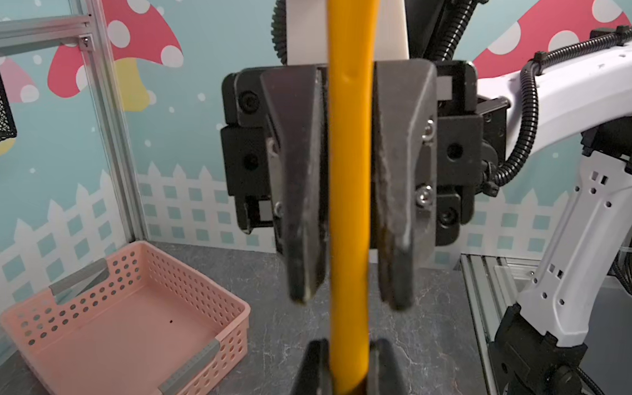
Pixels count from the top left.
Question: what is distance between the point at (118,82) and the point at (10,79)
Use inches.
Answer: Approximately 7 in

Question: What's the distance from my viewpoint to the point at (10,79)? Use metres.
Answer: Approximately 0.61 m

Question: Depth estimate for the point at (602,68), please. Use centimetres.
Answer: Approximately 26 cm

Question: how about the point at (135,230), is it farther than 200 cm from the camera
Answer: No

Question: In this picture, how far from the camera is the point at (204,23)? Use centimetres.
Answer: Approximately 67 cm

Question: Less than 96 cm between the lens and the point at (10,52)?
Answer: Yes

